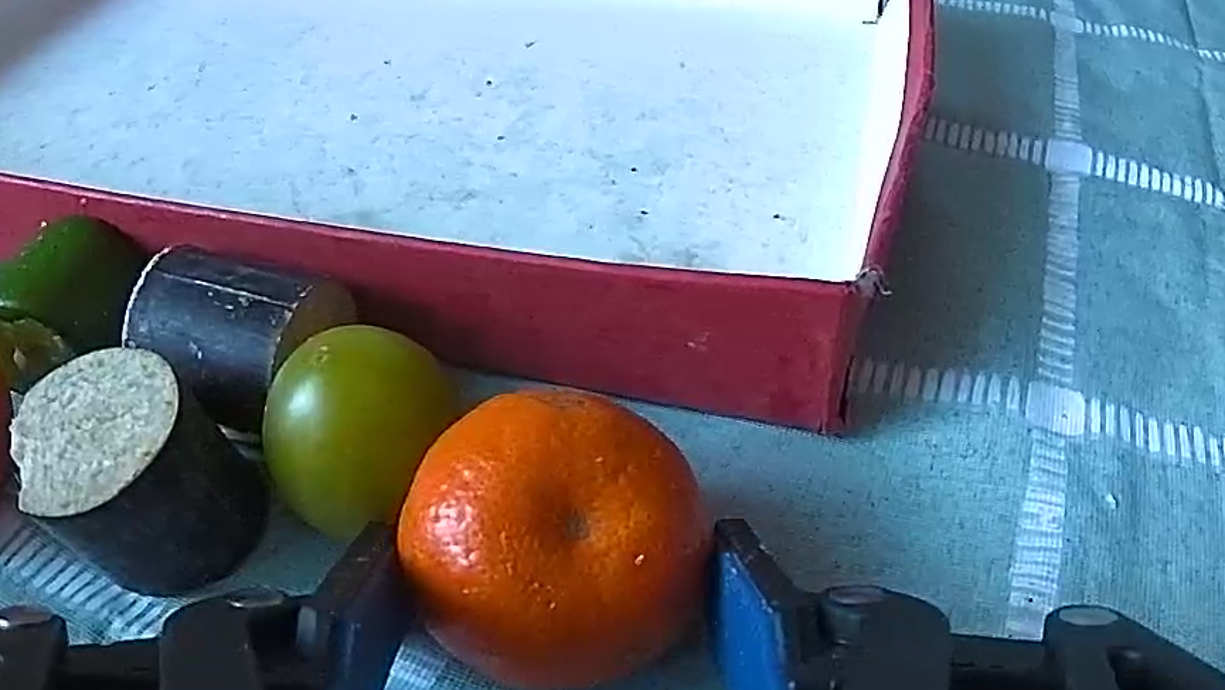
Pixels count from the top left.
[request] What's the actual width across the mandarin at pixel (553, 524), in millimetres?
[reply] 39 millimetres wide.
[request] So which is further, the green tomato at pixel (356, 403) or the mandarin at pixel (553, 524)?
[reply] I think the green tomato.
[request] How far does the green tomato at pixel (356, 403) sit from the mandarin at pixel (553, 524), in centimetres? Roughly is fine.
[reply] They're about 5 centimetres apart.
